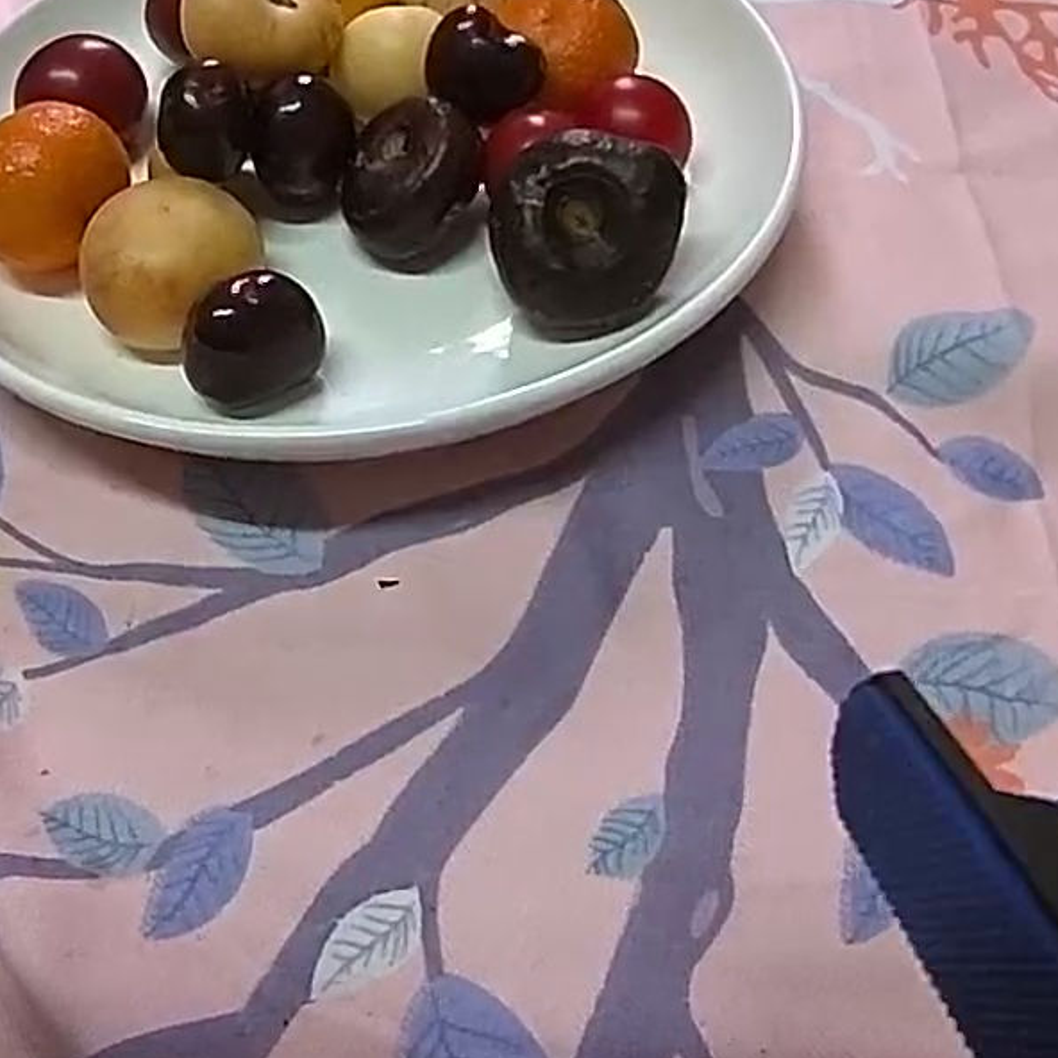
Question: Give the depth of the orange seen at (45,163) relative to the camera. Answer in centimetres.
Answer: 27.1

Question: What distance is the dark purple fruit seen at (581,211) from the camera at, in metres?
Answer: 0.250

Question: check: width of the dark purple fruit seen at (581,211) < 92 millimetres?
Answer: Yes

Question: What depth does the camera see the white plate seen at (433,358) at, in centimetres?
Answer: 26.5

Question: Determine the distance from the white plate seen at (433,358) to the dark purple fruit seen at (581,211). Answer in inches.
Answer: 2.0

